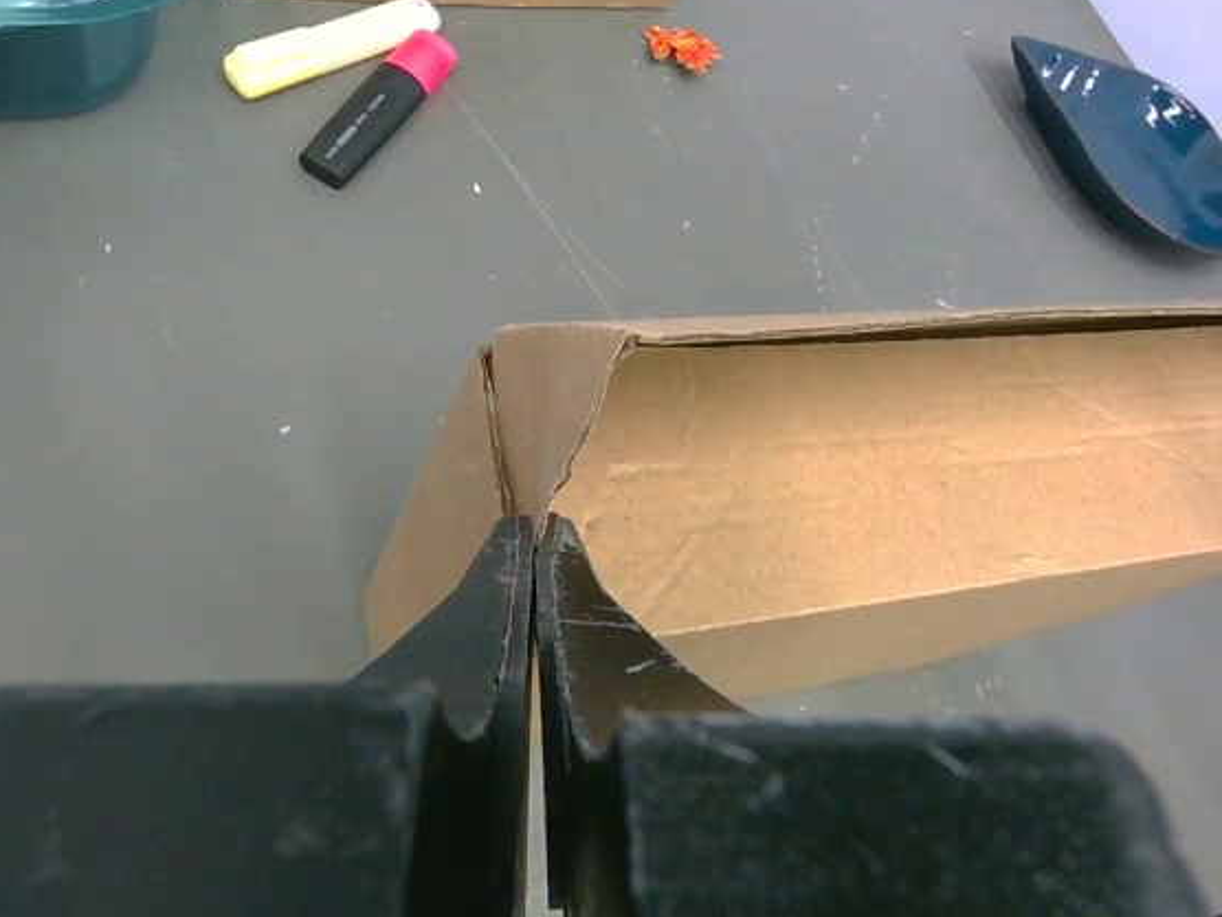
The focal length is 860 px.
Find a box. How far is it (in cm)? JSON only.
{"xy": [823, 500], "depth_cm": 17.0}
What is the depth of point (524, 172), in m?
0.435
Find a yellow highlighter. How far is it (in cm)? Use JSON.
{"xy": [262, 67], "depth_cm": 39.5}
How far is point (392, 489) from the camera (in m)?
0.342
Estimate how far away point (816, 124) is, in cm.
52.2
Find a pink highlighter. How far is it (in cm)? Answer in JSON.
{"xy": [418, 67], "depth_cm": 42.1}
